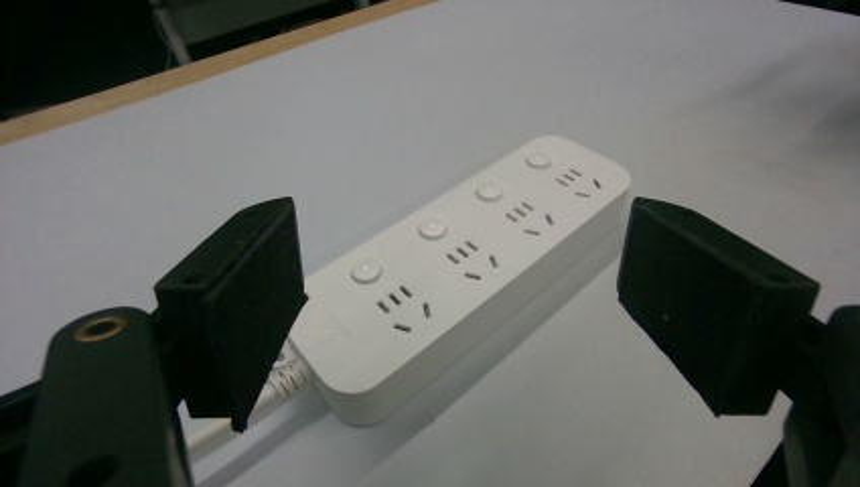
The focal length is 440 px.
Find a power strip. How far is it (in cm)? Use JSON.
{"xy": [410, 299], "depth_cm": 20.1}
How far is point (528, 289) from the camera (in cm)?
22.2
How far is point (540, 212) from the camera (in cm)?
23.5
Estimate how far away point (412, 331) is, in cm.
18.9
